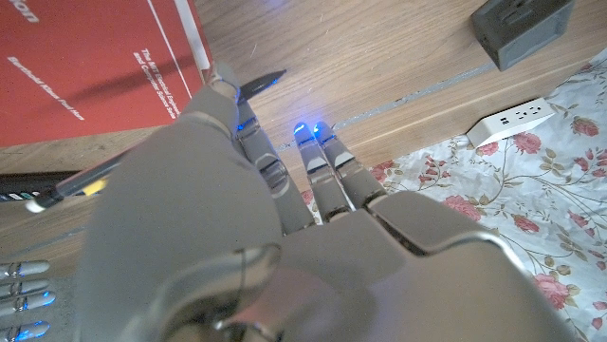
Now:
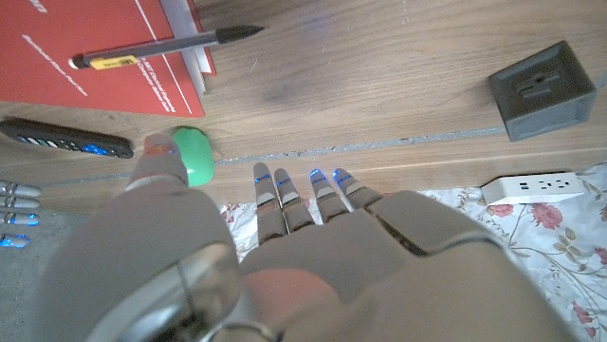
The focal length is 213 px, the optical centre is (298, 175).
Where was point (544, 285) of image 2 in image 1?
[541, 204]
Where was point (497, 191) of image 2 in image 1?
[482, 132]
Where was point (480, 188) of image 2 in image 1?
[465, 134]
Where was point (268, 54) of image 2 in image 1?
[268, 35]
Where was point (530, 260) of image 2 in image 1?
[524, 186]
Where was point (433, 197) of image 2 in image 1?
[426, 154]
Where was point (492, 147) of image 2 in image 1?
[475, 89]
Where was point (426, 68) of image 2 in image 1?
[416, 19]
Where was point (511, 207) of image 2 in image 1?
[496, 144]
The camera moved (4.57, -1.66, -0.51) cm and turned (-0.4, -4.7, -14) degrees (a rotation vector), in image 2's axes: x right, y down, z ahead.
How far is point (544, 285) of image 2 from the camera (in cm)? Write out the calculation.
Match in image 1: (541, 204)
Lens distortion: small, but non-square pixels can throw off triangulation
Estimated depth ≈ 43.2 cm
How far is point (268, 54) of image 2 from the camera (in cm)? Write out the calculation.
Match in image 1: (268, 35)
Lens distortion: small, but non-square pixels can throw off triangulation
Estimated depth ≈ 19.9 cm
